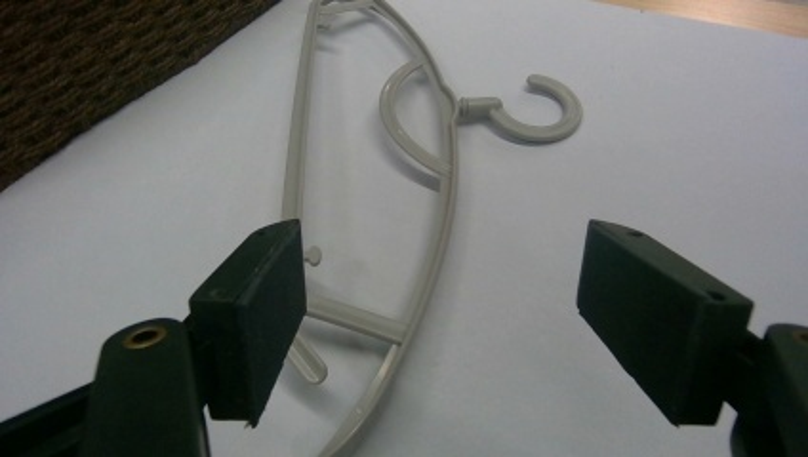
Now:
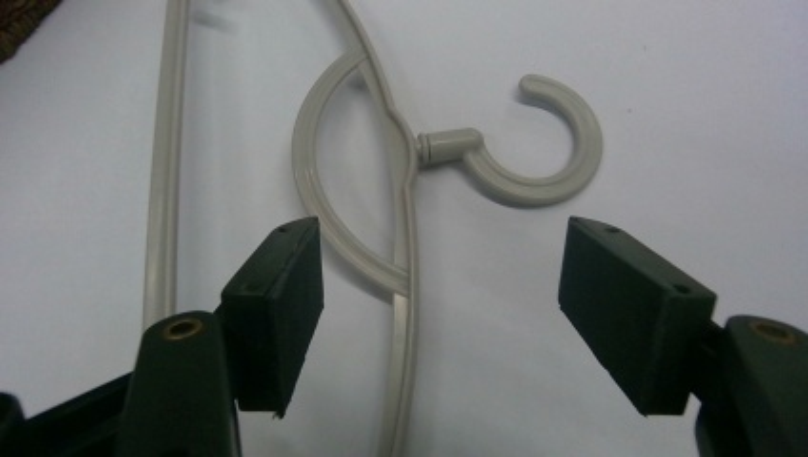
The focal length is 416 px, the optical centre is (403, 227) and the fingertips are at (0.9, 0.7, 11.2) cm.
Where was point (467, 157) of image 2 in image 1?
[491, 112]
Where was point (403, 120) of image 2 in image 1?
[450, 91]
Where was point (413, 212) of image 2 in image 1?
[456, 139]
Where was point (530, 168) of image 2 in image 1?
[533, 120]
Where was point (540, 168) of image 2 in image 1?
[540, 120]
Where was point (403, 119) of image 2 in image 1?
[450, 90]
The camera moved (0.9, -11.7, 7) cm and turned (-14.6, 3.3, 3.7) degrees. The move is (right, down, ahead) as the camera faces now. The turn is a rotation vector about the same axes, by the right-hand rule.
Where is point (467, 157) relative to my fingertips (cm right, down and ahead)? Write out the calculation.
Match in image 1: (491, 112)
Lens distortion: small
Without the rotation = (491, 112) rotated by (14.6, -3.3, -3.7) degrees = (463, -17)
Shift in y = -17 - 157 = -174 px
Pixels from centre = -17 - 227 = -244 px
Depth = (focal length * move down - pixels from centre * move ahead) / shift = (416 * (-11.7) - (-244) * 7) / (-174) = (-4867.2 - (-1708)) / (-174) = -3159.2 / (-174) = 18.2 cm
Right of the camera = (x - centre x) * depth / focal length = (467 - 403) * 18.2 / 416 = 2.8 cm
Down from the camera = (y - centre y) * depth / focal length = (157 - 227) * 18.2 / 416 = -3.1 cm
Offset = (right, down, depth) - fingertips = (2.8, -3.1, 18.2) - (0.9, 0.7, 11.2) = (1.9, -3.8, 7.0) cm
Between the fingers? no
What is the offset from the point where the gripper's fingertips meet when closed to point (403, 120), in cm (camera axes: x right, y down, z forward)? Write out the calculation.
Match in image 1: (450, 91)
Lens distortion: small
Without the rotation = (450, 91) rotated by (14.6, -3.3, -3.7) degrees = (417, -42)
Shift in y = -42 - 120 = -162 px
Pixels from centre = -42 - 227 = -269 px
Depth = (focal length * move down - pixels from centre * move ahead) / shift = (416 * (-11.7) - (-269) * 7) / (-162) = (-4867.2 - (-1883)) / (-162) = -2984.2 / (-162) = 18.4 cm
Right of the camera = (x - centre x) * depth / focal length = (403 - 403) * 18.4 / 416 = 0.0 cm
Down from the camera = (y - centre y) * depth / focal length = (120 - 227) * 18.4 / 416 = -4.7 cm
Offset = (right, down, depth) - fingertips = (0.0, -4.7, 18.4) - (0.9, 0.7, 11.2) = (-0.9, -5.4, 7.2) cm
Between the fingers? no
